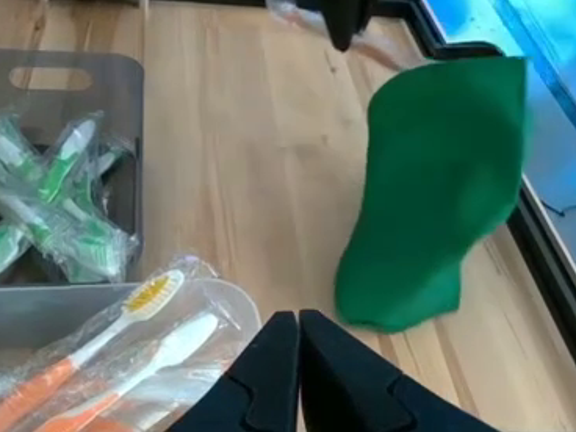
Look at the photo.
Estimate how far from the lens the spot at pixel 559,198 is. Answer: 187.0 cm.
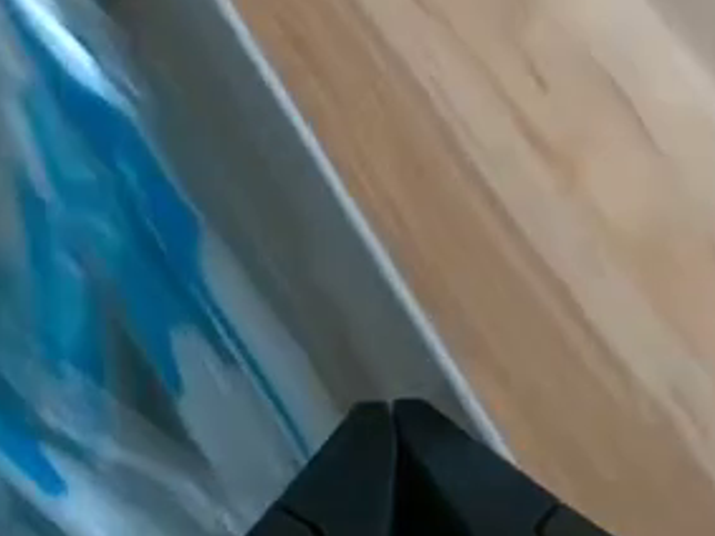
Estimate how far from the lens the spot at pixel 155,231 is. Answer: 18.4 cm.
